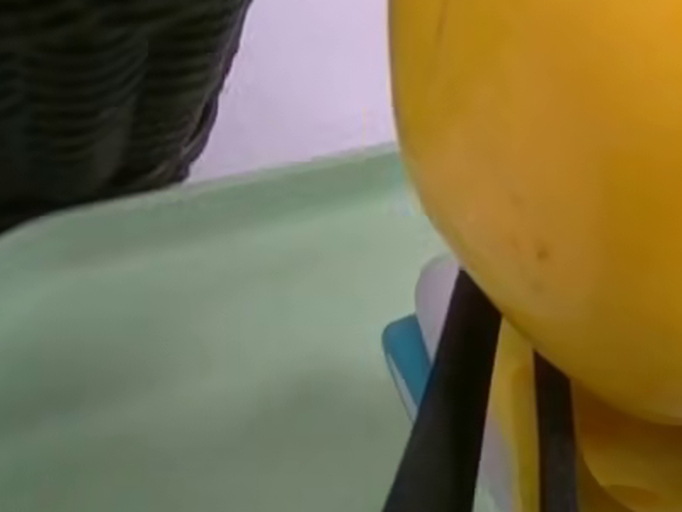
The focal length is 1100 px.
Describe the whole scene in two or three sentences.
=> A large, smooth yellow-orange object fills the right side of this close-up view, with dark finger-like strips below it. Behind them is a pale green tray-like surface with a rounded corner, with something blue and pale grey lying on it. A dark, ridged object is at the upper left, against a pale lilac background.
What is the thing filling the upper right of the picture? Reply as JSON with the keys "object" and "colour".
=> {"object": "smooth, rounded object, only partly in view", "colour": "yellow-orange"}
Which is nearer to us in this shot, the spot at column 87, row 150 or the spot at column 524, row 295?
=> The spot at column 524, row 295
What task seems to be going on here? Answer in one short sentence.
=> The gripper seems to be picking up or putting down objects on a pale green surface, though a single photo doesn't show which.
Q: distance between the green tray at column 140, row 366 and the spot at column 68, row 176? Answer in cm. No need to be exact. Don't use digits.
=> Four centimetres
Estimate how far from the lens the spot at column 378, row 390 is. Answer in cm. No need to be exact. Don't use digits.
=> Twenty-three centimetres
